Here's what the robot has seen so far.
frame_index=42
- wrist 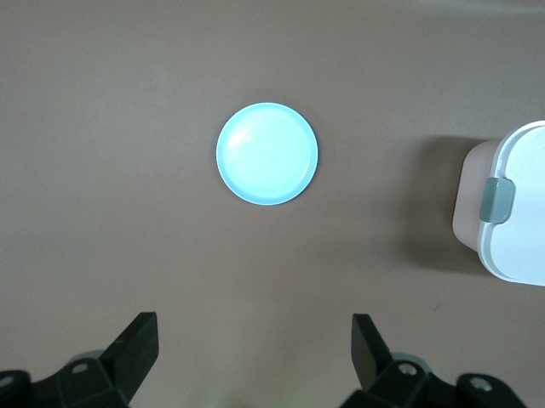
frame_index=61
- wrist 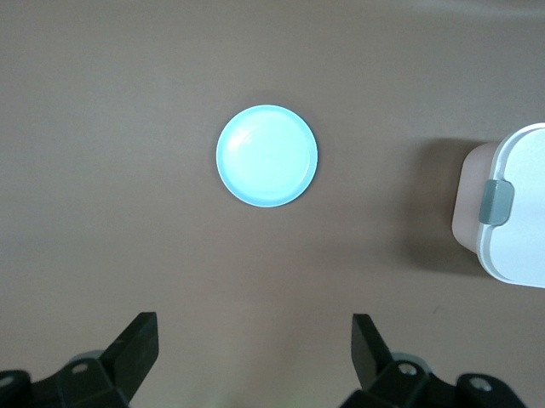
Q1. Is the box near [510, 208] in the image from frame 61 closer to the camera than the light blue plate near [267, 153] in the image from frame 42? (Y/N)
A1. Y

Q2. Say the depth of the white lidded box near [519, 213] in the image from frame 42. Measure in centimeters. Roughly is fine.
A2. 47

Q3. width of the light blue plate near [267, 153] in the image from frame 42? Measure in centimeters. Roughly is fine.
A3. 19

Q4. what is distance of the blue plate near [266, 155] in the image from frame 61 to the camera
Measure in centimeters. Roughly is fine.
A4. 62

